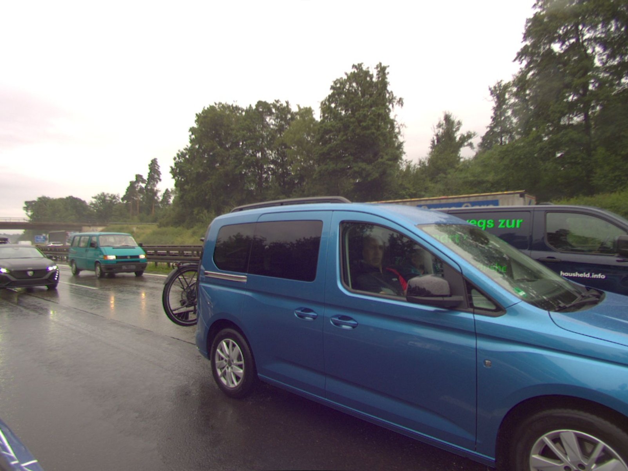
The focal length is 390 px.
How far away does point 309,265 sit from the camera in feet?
10.3

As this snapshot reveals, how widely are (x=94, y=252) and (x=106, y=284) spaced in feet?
4.52

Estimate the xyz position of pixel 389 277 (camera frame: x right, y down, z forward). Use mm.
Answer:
(739, 393, 3826)

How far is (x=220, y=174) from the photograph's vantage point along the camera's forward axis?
233 feet

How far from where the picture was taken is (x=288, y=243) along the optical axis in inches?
127

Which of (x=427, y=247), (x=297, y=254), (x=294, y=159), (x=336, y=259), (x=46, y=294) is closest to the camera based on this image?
(x=427, y=247)

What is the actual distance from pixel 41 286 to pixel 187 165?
7099cm

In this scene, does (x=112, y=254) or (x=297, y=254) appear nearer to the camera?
(x=297, y=254)

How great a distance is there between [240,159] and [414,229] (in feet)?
239

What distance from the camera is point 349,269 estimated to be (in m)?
3.40

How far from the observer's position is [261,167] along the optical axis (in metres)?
73.6

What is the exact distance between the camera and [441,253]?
256 cm

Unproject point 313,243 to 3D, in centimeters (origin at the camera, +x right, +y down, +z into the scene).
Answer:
(0, 7, 322)

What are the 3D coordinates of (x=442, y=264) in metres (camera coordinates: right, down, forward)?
(0.79, 0.17, 2.41)

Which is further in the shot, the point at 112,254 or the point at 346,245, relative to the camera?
the point at 112,254

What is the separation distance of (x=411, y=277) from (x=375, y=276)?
0.50 m

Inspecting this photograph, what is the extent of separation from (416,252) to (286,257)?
1099 mm

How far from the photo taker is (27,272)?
11716mm

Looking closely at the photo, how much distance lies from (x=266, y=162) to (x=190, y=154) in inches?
752

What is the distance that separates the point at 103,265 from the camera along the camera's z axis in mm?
15876

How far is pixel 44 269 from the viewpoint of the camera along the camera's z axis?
12.2m

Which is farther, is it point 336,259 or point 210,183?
point 210,183

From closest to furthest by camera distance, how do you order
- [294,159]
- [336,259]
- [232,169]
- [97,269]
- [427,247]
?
[427,247]
[336,259]
[97,269]
[294,159]
[232,169]
